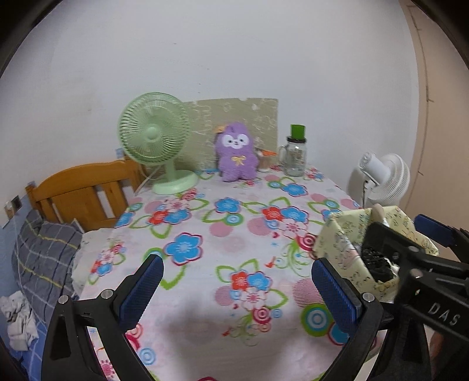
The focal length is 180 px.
(1) Pulling a string tight with the green fan as the anchor and the purple plush as the far end, which way does it stretch in the image, left or right?
A) left
B) right
Solution: B) right
(2) After rotating this photo by 360 degrees, is the purple plush to the right or left of the green fan?
A) left
B) right
Solution: B) right
(3) Using a depth slice that isolates whichever of the purple plush and the green fan is nearer, would the slice contain the green fan?
A) no
B) yes
Solution: B) yes
(4) At a constant speed, which of the green fan or the purple plush would the camera reach sooner if heading straight for it?
A) the green fan
B) the purple plush
Solution: A) the green fan
